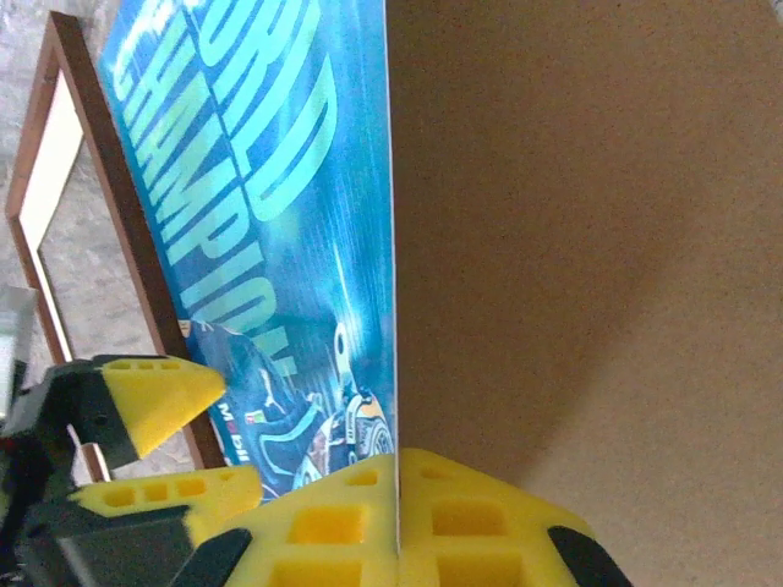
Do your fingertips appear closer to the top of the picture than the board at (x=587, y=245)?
no
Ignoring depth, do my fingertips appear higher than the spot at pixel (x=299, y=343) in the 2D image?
no
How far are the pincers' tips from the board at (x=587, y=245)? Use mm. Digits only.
80
